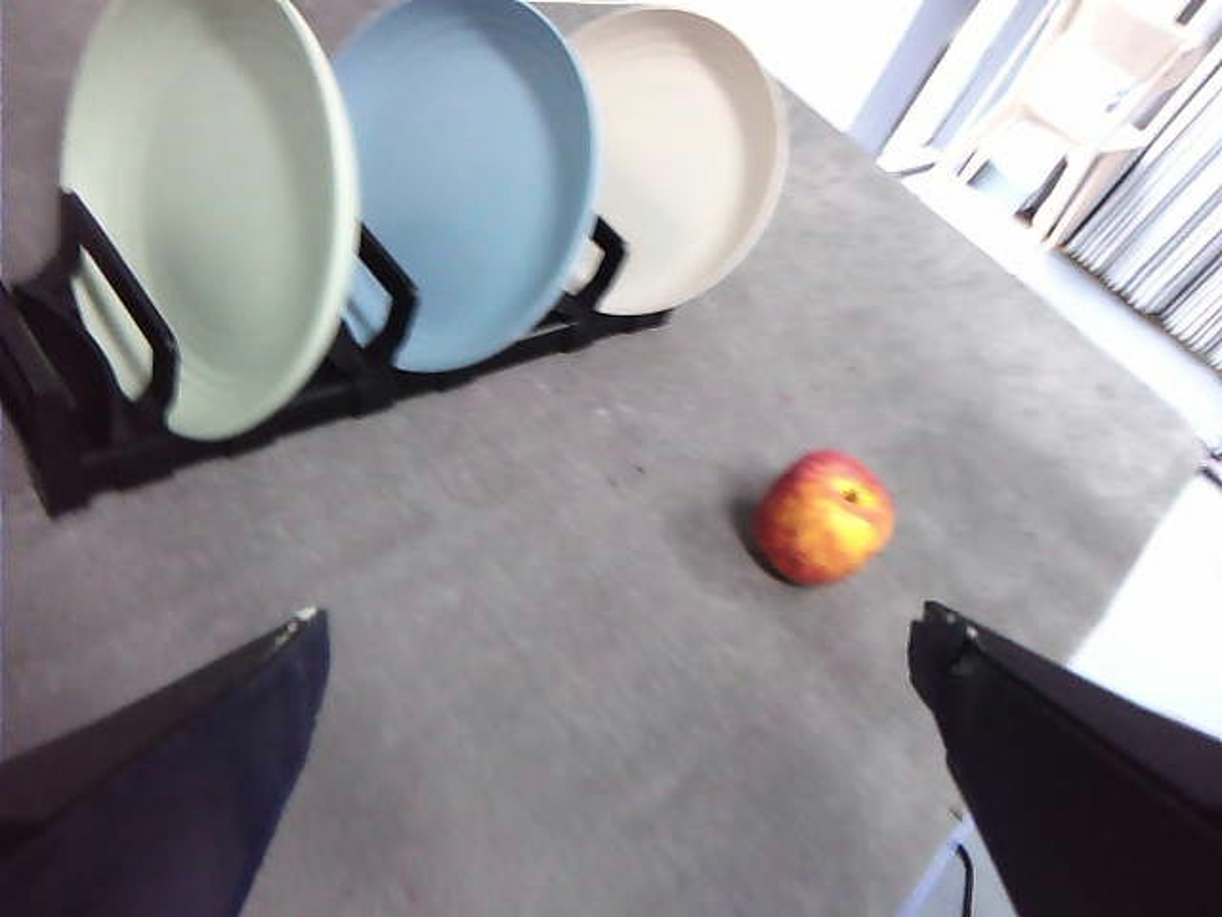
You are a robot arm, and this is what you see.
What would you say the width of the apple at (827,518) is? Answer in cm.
7.9

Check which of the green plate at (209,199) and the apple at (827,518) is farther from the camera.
apple

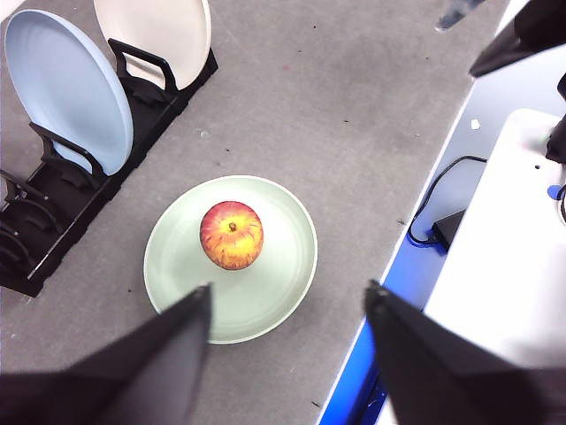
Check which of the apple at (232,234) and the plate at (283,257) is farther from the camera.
plate

